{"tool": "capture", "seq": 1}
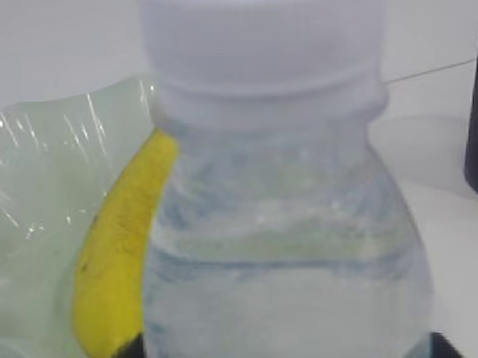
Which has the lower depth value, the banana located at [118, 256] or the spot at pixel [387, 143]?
banana located at [118, 256]
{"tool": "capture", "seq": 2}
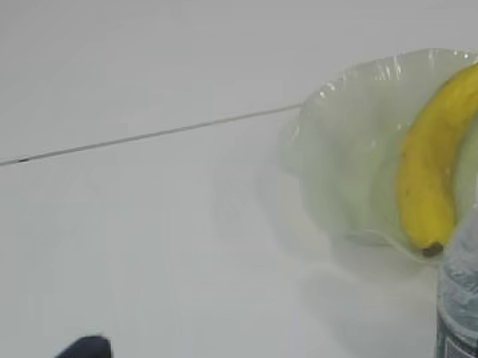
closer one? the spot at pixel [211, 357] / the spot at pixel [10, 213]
spot at pixel [211, 357]
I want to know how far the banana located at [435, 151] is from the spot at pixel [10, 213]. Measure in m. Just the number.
0.359
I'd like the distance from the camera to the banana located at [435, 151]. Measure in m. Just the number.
0.477
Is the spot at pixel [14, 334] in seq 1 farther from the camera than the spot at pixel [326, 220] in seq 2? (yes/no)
no
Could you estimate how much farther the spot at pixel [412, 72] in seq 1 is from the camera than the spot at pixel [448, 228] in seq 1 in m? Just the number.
0.162
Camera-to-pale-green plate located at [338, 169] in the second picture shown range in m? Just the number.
0.522
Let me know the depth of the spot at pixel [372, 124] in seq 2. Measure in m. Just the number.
0.548
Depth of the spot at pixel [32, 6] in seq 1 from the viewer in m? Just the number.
0.689
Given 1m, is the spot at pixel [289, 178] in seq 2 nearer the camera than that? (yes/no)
yes
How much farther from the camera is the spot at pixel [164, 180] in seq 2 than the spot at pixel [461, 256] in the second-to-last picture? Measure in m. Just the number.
0.263
